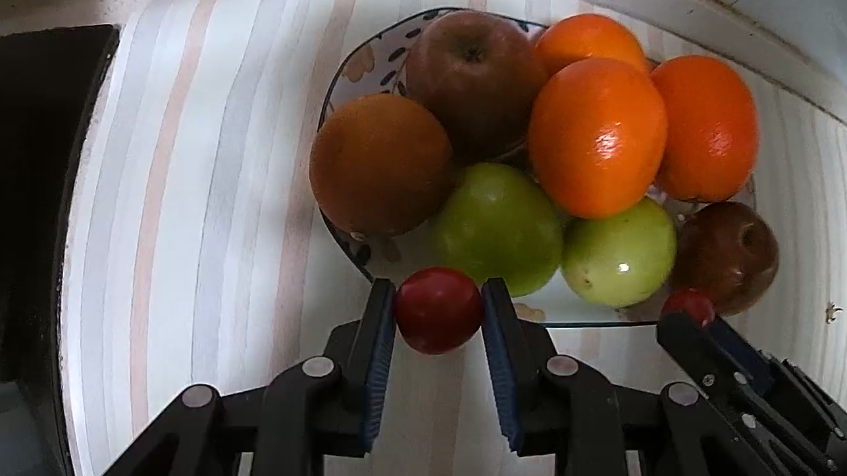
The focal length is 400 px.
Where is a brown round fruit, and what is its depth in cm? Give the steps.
Position in the image: (379, 167)
Edges: (309, 167), (451, 162)
Apparent size = √((451 − 309)² + (167 − 162)²) = 142 px
Physical size ≈ 5.2 cm
Distance = focal length × physical size / apparent size = 400 × 5.2 / 142 = 14.6 cm
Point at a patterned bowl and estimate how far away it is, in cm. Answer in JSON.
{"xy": [372, 69], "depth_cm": 19.2}
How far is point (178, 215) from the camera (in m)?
0.178
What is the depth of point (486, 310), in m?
0.110
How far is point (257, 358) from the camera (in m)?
0.171
